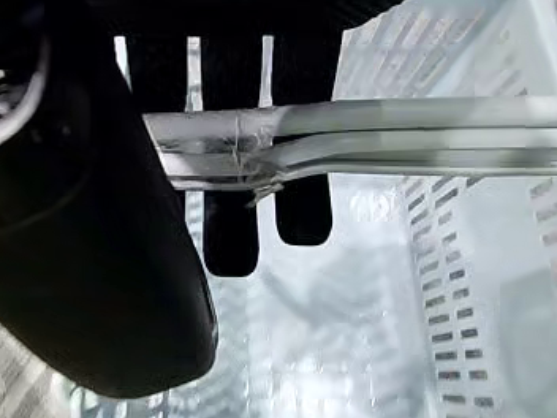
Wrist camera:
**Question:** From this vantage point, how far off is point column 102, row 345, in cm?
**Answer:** 7.4

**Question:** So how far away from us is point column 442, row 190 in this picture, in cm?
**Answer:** 38.3

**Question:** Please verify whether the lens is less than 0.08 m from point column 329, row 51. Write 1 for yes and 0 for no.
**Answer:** 0

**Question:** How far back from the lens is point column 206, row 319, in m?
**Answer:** 0.091

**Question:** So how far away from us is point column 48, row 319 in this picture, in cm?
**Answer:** 6.5

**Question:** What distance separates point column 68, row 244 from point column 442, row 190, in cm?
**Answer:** 35.8

